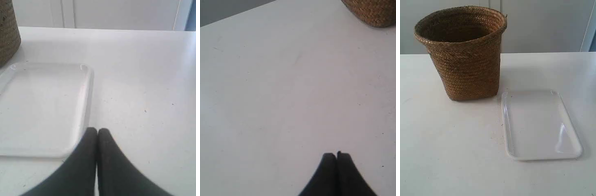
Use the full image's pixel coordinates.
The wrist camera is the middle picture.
Q1. how far should the hand go to the side and up or down to be in front of the basket located at (388, 11)
A1. Right by 8.7 centimeters and up by 7.7 centimeters

Q2. How far is the basket located at (388, 11) from where the picture was taken?
A2. 39.4 centimeters

